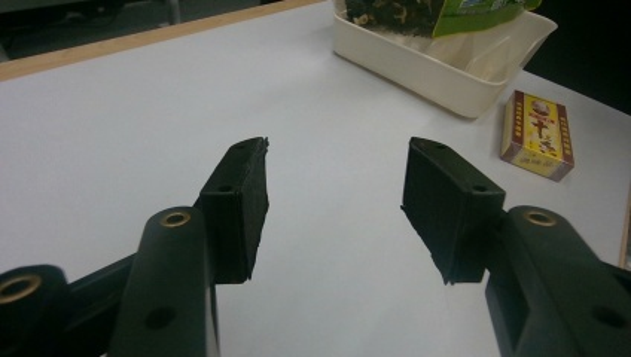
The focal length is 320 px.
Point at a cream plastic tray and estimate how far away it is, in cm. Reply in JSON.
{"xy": [478, 61], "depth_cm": 38.0}
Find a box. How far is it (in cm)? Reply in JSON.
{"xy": [535, 140], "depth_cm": 32.2}
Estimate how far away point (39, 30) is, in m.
1.594
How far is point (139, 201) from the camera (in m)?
0.229
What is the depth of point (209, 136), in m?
0.288
